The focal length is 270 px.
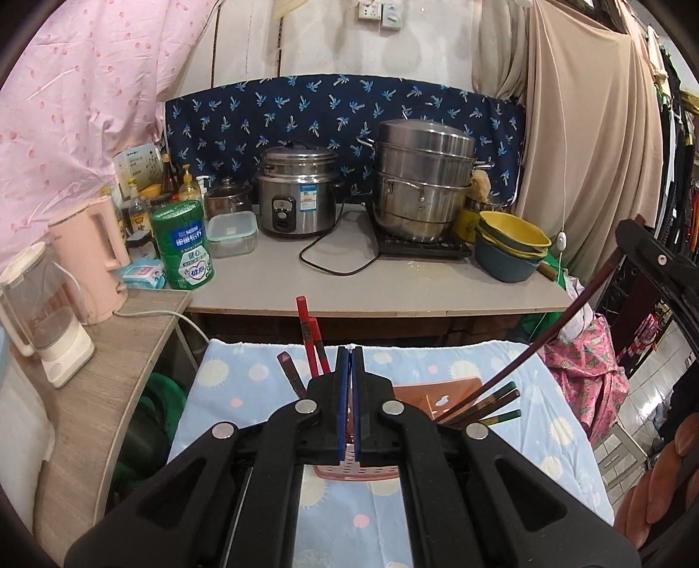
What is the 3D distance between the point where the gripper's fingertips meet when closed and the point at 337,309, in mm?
414

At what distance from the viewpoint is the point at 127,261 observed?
0.406m

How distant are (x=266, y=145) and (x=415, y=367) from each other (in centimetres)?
89.3

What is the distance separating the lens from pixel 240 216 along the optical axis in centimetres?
75.9

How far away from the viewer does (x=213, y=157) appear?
2.906 feet

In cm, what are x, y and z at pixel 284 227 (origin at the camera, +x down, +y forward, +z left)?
(-15.9, 74.1, 18.7)

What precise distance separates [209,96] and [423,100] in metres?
0.792

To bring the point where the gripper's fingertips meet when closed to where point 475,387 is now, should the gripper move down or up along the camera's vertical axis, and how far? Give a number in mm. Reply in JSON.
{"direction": "down", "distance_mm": 85}

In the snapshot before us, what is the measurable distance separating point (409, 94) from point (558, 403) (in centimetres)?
101.8

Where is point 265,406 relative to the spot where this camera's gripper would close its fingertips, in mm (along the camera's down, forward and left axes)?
(151, 230, 128)

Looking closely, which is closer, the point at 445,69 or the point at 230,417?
the point at 230,417

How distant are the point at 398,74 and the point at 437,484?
118.0cm

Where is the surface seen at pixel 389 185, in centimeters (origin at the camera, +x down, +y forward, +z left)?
(-25.6, 66.1, -10.3)

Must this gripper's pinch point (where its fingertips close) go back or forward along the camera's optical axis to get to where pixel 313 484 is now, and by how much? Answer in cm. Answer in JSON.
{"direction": "forward", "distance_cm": 14.0}

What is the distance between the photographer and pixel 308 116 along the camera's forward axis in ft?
2.667

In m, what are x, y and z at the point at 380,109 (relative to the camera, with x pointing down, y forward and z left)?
(-0.616, 0.808, -0.107)

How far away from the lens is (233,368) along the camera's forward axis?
409mm

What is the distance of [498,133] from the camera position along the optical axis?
797mm

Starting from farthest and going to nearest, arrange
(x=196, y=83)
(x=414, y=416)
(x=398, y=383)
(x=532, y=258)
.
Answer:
(x=196, y=83)
(x=532, y=258)
(x=398, y=383)
(x=414, y=416)

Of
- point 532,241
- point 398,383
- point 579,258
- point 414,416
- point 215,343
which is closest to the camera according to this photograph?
point 414,416

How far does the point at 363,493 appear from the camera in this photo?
266 mm

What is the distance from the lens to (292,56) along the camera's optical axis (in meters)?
0.746

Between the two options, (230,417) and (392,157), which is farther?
(392,157)

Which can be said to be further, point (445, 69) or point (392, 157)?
point (445, 69)

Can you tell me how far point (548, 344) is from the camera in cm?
77.0

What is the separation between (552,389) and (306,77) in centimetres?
113.9

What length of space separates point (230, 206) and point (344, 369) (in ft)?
2.914
